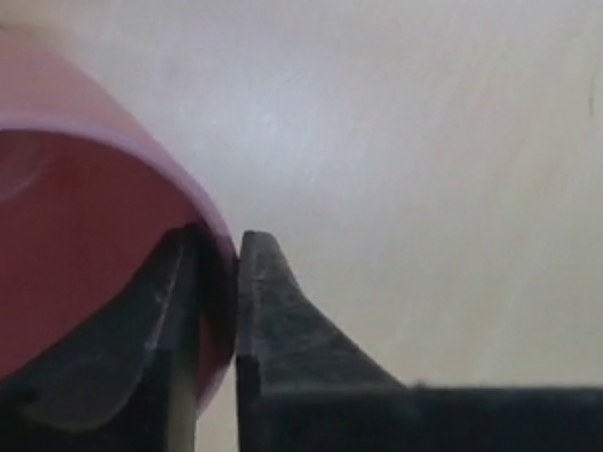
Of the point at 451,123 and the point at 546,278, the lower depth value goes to the point at 451,123.
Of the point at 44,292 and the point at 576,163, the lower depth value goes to the point at 44,292.
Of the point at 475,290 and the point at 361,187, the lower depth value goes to the point at 361,187.
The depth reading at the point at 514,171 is 11.1 inches.
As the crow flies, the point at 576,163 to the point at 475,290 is 2.4 inches.
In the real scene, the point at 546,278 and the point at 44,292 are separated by 8.1 inches, point to point.
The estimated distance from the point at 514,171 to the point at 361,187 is 2.4 inches.
